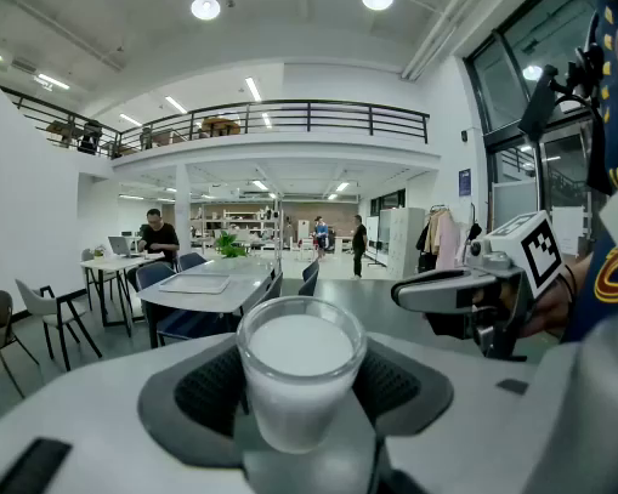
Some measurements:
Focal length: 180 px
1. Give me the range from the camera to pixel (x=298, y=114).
roughly 3.38 m
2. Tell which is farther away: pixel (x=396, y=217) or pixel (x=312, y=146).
pixel (x=396, y=217)
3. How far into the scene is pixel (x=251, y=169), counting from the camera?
roughly 4.84 m
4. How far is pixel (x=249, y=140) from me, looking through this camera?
roughly 3.12 m
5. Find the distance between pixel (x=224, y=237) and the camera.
roughly 1.34 m
